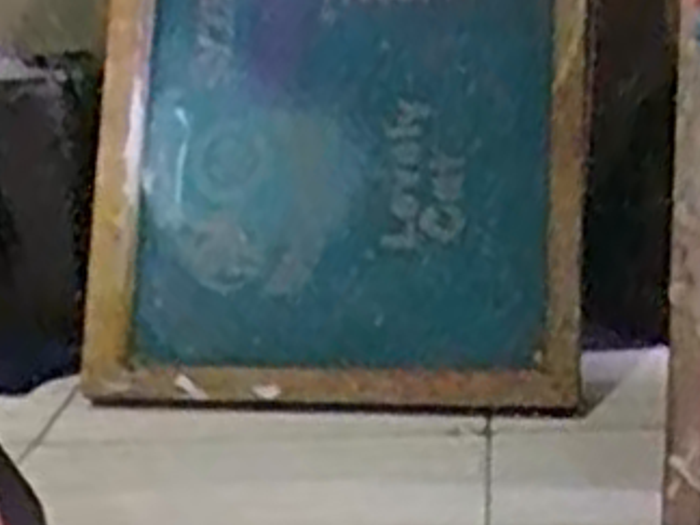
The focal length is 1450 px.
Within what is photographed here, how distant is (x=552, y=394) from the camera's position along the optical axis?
1248mm

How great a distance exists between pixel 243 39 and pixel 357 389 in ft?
1.188

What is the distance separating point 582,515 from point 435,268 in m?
0.320

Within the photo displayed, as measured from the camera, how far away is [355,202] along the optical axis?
1.340 m

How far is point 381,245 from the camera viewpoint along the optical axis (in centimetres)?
132.9

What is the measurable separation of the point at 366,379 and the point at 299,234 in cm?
16.4

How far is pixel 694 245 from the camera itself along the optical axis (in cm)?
93.9

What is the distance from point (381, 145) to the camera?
1.336 meters

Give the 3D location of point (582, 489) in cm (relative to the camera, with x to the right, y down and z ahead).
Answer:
(17.9, 17.6, 111.2)

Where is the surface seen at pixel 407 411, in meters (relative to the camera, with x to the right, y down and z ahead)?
(0.050, 0.130, 1.267)

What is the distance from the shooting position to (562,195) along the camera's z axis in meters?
1.345

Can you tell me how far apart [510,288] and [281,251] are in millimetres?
217

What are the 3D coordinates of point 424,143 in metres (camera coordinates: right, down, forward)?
(0.068, -0.108, 1.327)

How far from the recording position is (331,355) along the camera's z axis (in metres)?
1.321

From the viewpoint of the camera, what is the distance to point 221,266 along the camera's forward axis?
1.364 metres

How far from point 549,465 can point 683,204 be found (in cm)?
30.1

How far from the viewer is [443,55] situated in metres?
1.340

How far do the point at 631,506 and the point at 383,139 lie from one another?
44.1 centimetres
